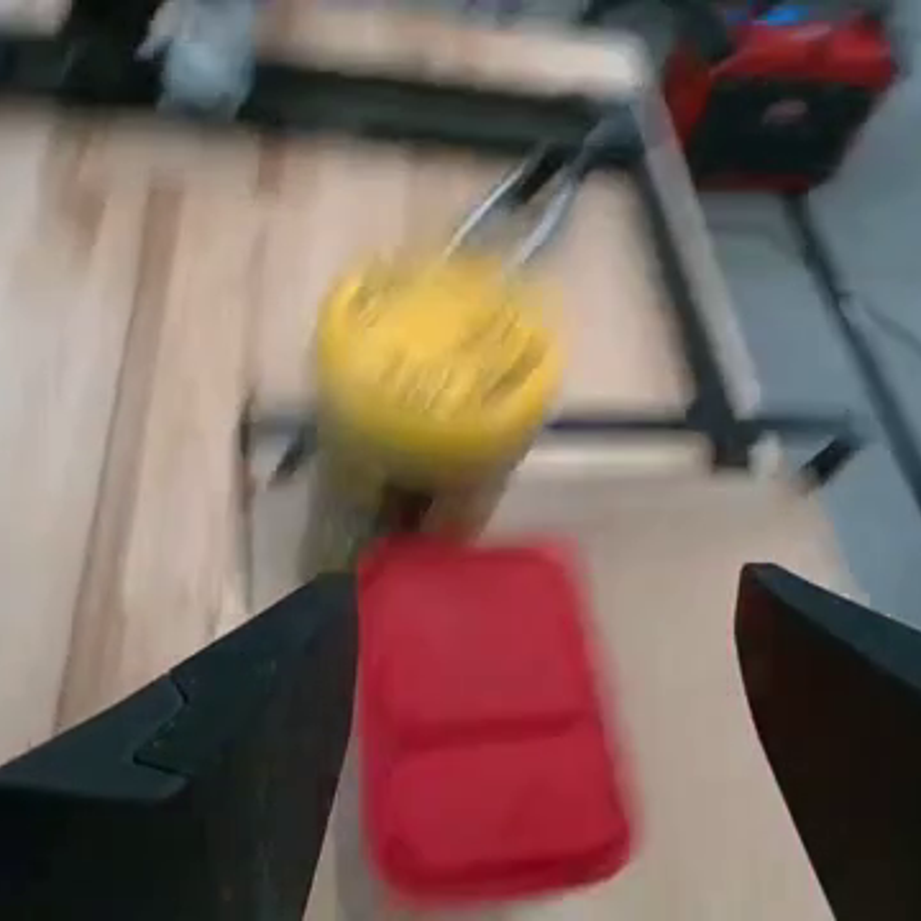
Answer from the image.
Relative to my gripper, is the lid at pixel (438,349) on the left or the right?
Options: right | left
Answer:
left
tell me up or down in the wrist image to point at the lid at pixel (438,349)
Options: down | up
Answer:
up
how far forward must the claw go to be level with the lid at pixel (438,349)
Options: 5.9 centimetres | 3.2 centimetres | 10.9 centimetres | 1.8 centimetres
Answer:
5.9 centimetres
